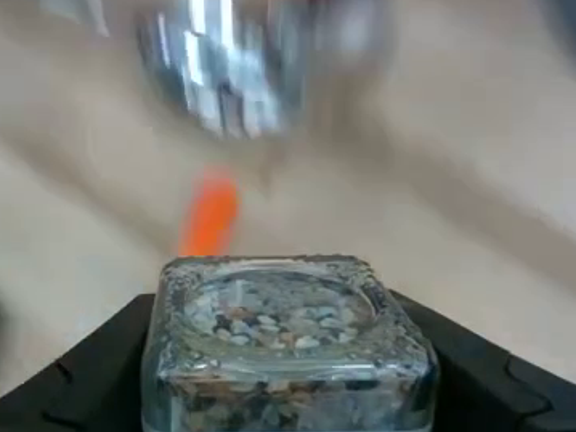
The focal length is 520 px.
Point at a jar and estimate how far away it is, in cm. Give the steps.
Location: (286, 371)
Endpoints: (141, 390), (437, 390)
Apparent size = 437 - 141 = 296 px
Real size: about 4.0 cm
Distance from the camera = focal length * real size / apparent size = 520 * 4.0 / 296 = 7.0 cm
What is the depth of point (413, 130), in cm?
19.2
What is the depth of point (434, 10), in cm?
19.0
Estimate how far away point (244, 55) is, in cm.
19.8
